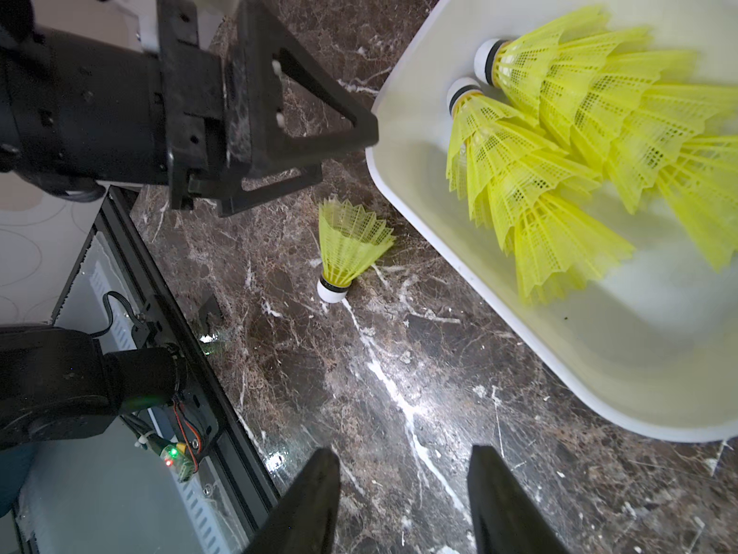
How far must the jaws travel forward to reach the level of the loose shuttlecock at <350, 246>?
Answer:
Around 19.0 cm to go.
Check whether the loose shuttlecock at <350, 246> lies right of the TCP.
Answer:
No.
